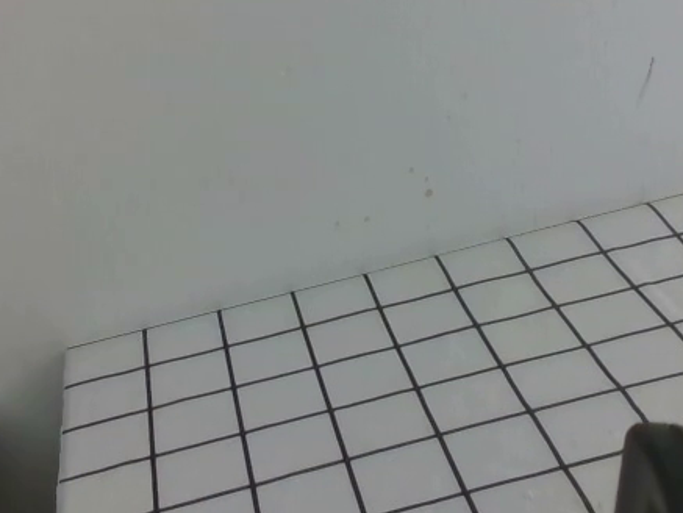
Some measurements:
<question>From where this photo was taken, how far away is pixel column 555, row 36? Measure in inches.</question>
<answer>22.6 inches.</answer>
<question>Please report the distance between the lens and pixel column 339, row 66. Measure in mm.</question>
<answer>551 millimetres.</answer>
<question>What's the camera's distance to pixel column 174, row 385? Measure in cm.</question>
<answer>57.0 centimetres.</answer>
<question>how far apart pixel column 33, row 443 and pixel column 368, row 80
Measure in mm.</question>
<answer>335 millimetres.</answer>
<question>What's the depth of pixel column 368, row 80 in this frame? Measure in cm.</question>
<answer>56.1 centimetres.</answer>
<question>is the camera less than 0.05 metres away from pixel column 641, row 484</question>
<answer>No.</answer>
